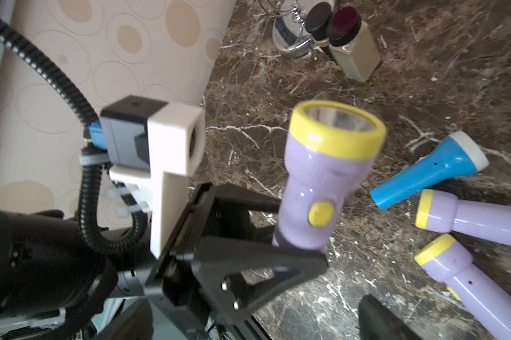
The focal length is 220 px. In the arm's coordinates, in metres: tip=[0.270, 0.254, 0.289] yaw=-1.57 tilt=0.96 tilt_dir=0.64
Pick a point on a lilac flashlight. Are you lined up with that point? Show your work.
Lilac flashlight: at (495, 309)
Going straight down, the gripper lands at: (386, 266)
Gap right in the picture ≈ 0.094 m
Gap up in the picture ≈ -0.030 m
Picture right, in the arm's axes = (cos(yaw), sin(yaw)) = (cos(-1.57), sin(-1.57)) = (0.001, -1.000)
Picture up, in the arm's axes = (-sin(yaw), cos(yaw)) = (1.000, 0.001)
Move = gap right × picture right + gap up × picture up = 0.094 × (0.001, -1.000) + (-0.030) × (1.000, 0.001) = (-0.030, -0.094) m
Goal = tip + move = (0.270, 0.254) + (-0.030, -0.094) = (0.240, 0.160) m
Length of the move = √((-0.030)² + (-0.094)²) = 0.099 m
Lined up (within 0.02 m)? 0.099 ≥ 0.02, so no
